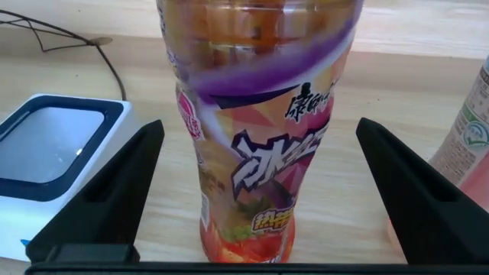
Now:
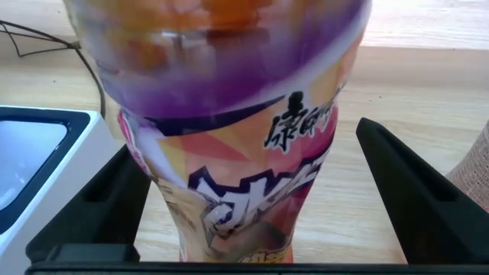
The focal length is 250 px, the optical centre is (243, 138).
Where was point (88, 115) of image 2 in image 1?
[121, 105]
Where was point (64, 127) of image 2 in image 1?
[102, 115]
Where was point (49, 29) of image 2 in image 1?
[69, 26]
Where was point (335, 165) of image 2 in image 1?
[335, 158]
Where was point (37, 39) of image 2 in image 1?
[59, 35]
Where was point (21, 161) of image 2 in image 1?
[68, 141]
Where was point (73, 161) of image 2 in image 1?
[111, 143]
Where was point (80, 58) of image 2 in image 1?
[100, 54]
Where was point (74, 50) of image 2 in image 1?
[94, 47]
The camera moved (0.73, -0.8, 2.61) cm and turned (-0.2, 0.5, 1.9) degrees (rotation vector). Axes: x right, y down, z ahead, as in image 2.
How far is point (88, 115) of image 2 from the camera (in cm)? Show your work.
Match in image 1: (121, 105)
Lens distortion: small
Without the rotation = (121, 105) rotated by (0.2, -0.5, -1.9) degrees = (117, 108)
Shift in x = 117 - 88 = 29 px
Pixels from centre = 117 - 243 = -126 px
Depth = (focal length · move right - pixels from centre · move ahead) / shift = (250 · 0.73 - (-126) · 2.61) / 29 = (182.5 - (-328.86)) / 29 = 511.36 / 29 = 17.6 cm
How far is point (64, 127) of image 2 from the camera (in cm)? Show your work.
Match in image 1: (102, 115)
Lens distortion: small
Without the rotation = (102, 115) rotated by (0.2, -0.5, -1.9) degrees = (98, 119)
Shift in x = 98 - 64 = 34 px
Pixels from centre = 98 - 243 = -145 px
Depth = (focal length · move right - pixels from centre · move ahead) / shift = (250 · 0.73 - (-145) · 2.61) / 34 = (182.5 - (-378.45)) / 34 = 560.95 / 34 = 16.5 cm
